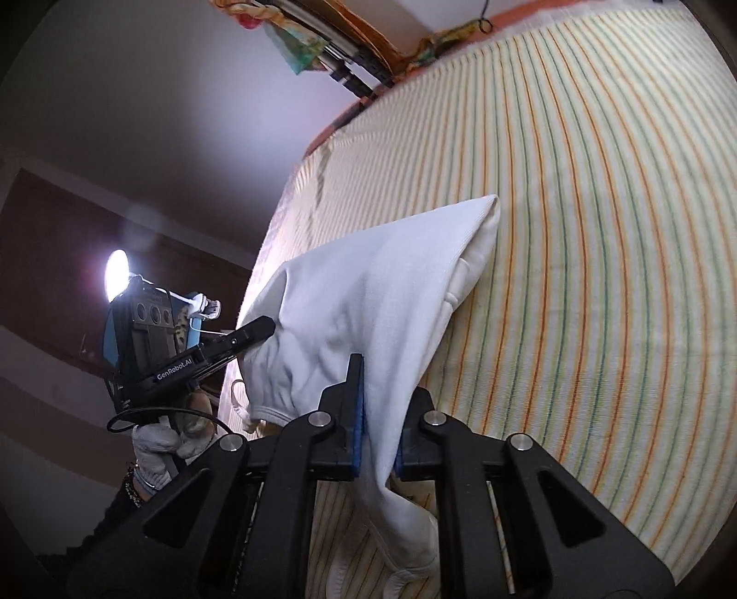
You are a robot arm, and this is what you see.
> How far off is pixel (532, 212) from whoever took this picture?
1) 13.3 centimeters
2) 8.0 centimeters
1
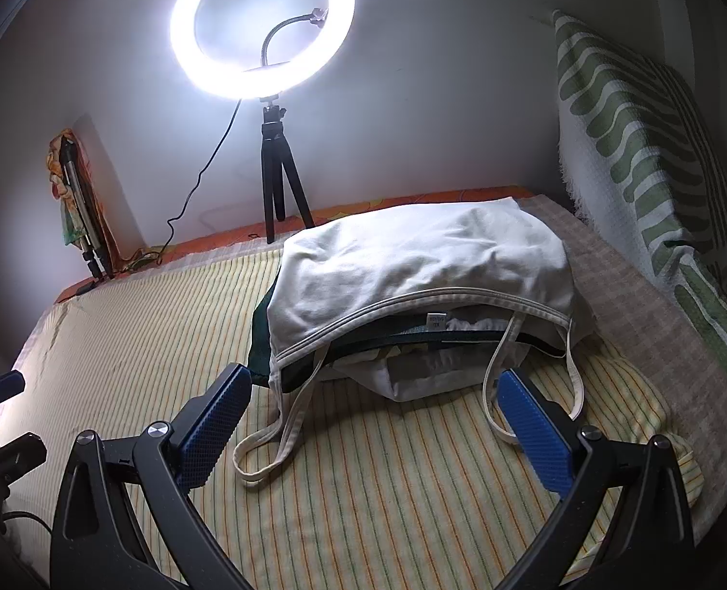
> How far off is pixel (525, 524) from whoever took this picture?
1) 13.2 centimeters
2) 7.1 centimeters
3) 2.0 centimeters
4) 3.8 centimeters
1
